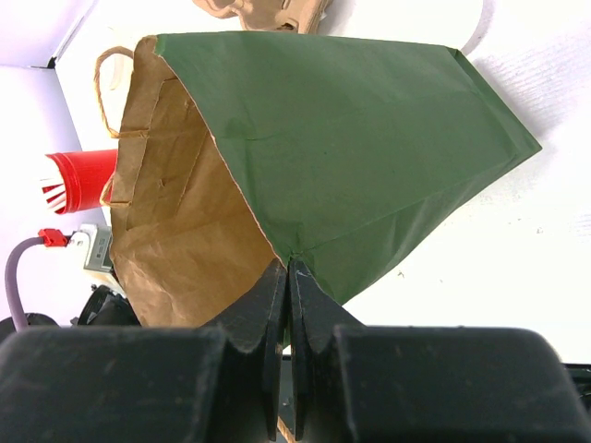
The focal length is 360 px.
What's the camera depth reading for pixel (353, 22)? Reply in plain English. 15.7 inches from the camera.
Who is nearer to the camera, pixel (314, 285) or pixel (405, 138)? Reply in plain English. pixel (314, 285)
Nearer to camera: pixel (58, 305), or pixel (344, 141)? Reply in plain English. Should be pixel (344, 141).
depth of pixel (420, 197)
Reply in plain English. Roughly 7.4 inches.
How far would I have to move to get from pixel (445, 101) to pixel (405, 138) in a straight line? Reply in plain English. About 2.6 inches apart.
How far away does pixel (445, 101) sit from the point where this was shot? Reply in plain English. The camera is 9.5 inches from pixel (445, 101).
